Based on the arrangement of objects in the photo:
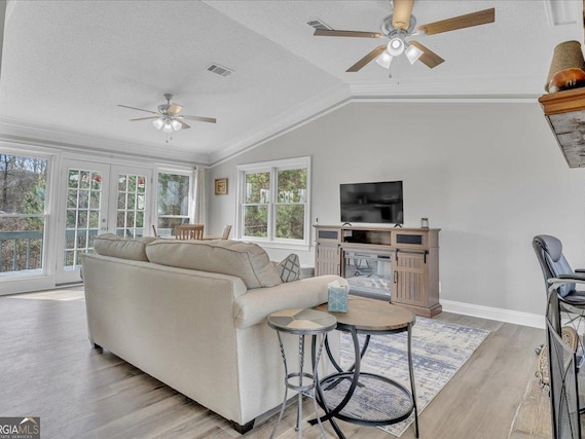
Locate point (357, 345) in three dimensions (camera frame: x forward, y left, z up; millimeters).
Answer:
(1642, -322, -627)

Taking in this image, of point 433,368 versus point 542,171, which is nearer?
point 433,368

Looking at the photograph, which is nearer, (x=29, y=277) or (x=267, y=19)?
(x=267, y=19)

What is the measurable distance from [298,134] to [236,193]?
1943 millimetres

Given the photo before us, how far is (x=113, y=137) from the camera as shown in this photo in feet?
20.0

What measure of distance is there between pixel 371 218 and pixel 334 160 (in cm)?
128

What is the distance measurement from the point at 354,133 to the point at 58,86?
4084mm

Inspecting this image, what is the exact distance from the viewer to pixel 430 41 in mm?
3474

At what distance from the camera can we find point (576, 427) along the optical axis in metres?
0.89

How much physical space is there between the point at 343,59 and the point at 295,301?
11.0 feet

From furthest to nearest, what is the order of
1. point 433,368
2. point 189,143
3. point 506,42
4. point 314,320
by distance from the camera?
point 189,143 → point 506,42 → point 433,368 → point 314,320

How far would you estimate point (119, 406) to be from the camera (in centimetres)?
208

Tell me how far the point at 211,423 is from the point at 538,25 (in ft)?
13.2

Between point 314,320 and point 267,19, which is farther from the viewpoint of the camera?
point 267,19

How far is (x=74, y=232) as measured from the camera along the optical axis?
5778 mm

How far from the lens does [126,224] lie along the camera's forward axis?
6.38 m

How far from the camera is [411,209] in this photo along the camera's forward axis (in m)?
4.63

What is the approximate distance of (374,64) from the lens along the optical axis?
421 centimetres

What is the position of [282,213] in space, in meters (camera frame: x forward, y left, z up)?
(6.33, 0.19, 0.11)

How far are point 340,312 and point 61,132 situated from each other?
5.76 m

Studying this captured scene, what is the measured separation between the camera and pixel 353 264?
4852 millimetres

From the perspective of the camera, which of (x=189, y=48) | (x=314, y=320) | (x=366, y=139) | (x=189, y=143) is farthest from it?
(x=189, y=143)

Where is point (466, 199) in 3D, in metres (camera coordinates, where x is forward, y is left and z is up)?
(4.20, -2.23, 0.25)
